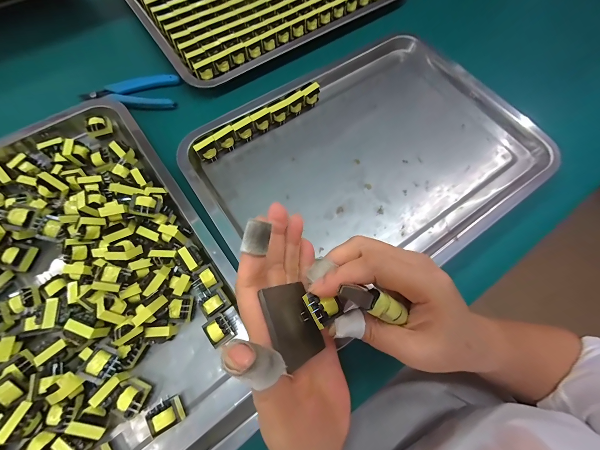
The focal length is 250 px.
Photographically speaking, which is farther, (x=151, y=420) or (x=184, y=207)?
(x=184, y=207)

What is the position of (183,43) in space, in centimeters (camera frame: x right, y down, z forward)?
(-15.4, -23.9, 33.2)

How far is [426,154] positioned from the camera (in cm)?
31.1

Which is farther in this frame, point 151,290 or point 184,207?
point 184,207

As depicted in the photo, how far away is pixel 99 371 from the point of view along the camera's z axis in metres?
0.19

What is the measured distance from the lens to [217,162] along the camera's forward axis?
0.30 m

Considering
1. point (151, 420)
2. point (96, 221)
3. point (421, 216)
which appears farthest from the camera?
point (421, 216)

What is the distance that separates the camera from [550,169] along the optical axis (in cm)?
28.6

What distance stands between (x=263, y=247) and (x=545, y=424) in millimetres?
232

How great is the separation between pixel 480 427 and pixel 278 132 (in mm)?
347

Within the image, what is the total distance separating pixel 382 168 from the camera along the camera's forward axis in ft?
1.00

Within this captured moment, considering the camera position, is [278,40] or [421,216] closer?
[421,216]

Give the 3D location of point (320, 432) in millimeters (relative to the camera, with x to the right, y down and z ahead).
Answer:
(12, 120, 146)

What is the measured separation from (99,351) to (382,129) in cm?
36.7

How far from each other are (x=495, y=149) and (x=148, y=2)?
0.51m

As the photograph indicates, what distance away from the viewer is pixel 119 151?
278mm

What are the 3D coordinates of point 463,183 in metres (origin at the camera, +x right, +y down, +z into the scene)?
(0.192, -0.048, 0.296)

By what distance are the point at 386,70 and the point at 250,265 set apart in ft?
1.18

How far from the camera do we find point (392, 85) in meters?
0.35

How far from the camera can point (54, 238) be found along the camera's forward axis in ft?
0.82

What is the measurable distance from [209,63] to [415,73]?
282mm

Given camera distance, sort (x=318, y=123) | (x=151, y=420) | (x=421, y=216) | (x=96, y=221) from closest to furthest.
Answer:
(x=151, y=420) → (x=96, y=221) → (x=421, y=216) → (x=318, y=123)

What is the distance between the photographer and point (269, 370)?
0.11 metres
